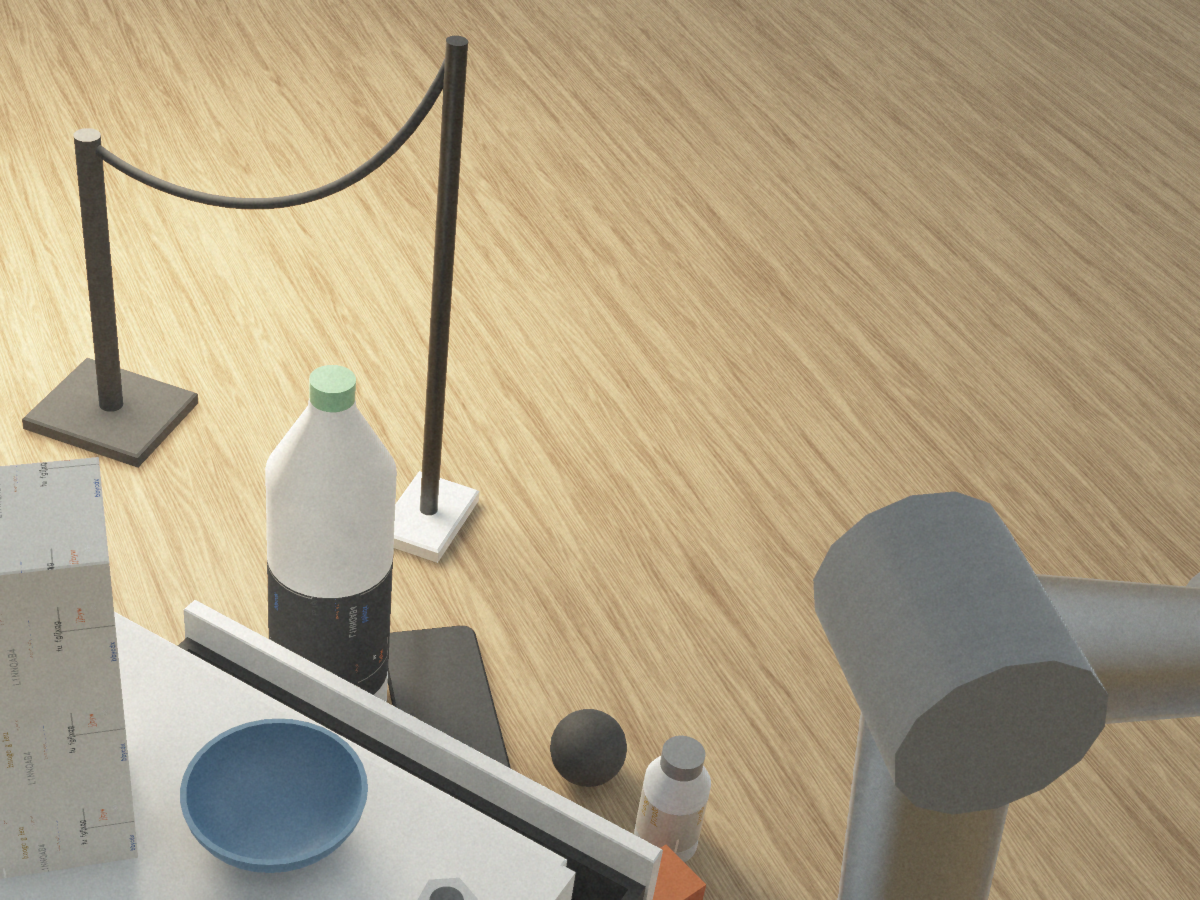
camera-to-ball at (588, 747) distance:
1.3 m
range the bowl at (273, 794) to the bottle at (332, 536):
0.3 m
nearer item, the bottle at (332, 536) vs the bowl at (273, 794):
The bowl
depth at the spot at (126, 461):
1.5 m
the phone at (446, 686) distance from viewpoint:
1.3 m
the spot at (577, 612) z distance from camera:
1.4 m
